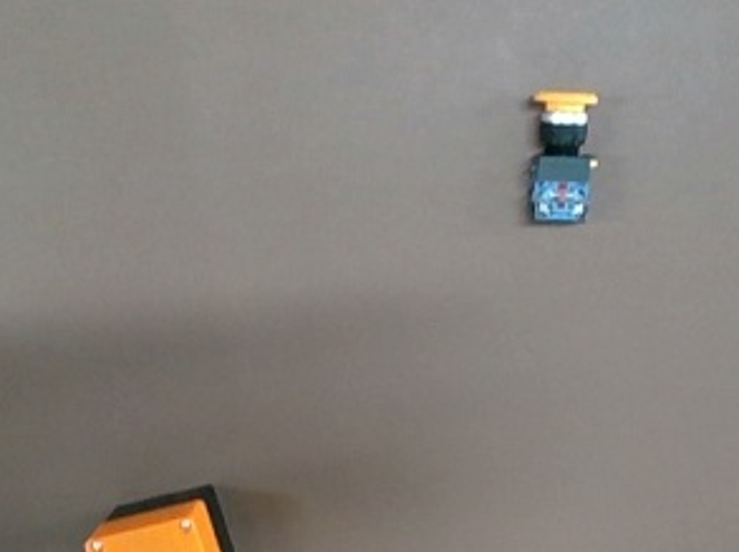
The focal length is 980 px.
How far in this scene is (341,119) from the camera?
0.630m

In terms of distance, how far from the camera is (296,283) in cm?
64.5

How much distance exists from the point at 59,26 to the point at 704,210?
1.365 feet

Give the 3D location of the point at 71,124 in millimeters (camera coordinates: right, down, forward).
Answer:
(-183, -91, 641)

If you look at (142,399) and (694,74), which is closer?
(694,74)

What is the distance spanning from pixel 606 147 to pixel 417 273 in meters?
0.144

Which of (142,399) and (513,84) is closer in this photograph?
(513,84)

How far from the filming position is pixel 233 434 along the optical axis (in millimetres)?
661

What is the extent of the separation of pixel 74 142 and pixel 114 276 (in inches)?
3.36

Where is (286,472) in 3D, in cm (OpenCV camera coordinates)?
(-5.6, 13.4, 66.2)

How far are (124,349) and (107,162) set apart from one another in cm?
11.9

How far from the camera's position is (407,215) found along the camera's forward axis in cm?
63.5

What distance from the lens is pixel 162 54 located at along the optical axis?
2.075 feet

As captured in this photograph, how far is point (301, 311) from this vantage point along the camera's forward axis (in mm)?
647

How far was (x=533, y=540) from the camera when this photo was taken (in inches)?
25.90

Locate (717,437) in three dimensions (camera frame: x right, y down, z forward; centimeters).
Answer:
(23.8, 10.9, 64.1)

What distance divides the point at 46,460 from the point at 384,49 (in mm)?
351

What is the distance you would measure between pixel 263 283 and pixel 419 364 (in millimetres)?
114

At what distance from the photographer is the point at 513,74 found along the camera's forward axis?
0.621 metres

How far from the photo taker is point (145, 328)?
2.149ft
